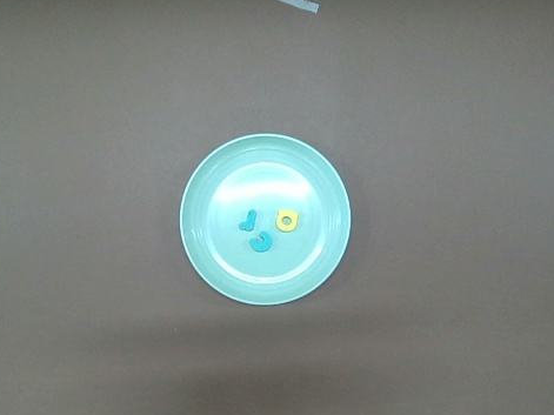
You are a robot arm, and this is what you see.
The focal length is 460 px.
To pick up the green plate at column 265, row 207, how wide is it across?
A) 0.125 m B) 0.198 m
B)
